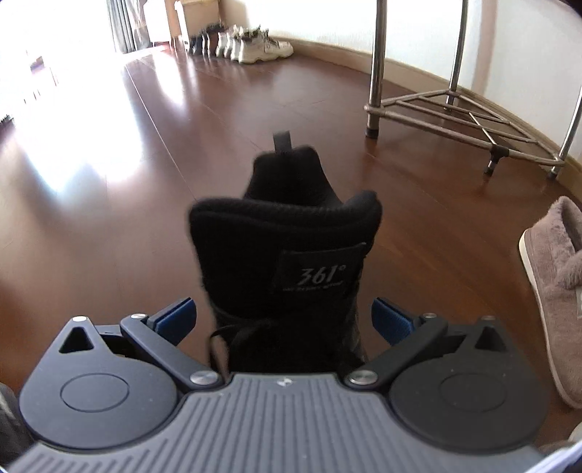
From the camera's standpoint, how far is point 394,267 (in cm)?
29.5

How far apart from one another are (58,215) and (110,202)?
137 millimetres

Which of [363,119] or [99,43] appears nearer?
[363,119]

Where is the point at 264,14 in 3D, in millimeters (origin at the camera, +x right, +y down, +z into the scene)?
(-100, -1108, 1020)

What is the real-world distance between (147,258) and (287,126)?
367 millimetres

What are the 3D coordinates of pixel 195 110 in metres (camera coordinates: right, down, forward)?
(-0.227, -0.323, 0.620)

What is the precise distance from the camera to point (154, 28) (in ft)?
5.451

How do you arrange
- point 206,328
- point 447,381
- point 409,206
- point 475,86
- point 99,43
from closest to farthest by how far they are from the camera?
point 447,381
point 206,328
point 409,206
point 475,86
point 99,43

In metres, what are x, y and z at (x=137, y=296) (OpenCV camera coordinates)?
(-0.175, 0.069, 0.286)

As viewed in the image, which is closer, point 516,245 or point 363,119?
point 516,245

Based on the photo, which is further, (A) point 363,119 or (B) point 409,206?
(A) point 363,119

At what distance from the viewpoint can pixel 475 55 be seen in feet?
1.509

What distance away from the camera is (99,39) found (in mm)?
2244

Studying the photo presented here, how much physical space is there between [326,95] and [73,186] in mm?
649

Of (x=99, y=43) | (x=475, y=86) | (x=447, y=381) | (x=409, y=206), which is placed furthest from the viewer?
(x=99, y=43)

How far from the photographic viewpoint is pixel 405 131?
1.621ft

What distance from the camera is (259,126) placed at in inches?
20.83

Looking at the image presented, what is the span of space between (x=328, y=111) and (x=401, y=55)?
402 mm

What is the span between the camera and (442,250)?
1.002ft

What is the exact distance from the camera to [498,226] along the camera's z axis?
0.322 meters

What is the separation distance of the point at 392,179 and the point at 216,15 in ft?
5.830

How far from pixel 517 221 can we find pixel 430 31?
1.955ft

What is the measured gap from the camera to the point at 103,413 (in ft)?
0.135
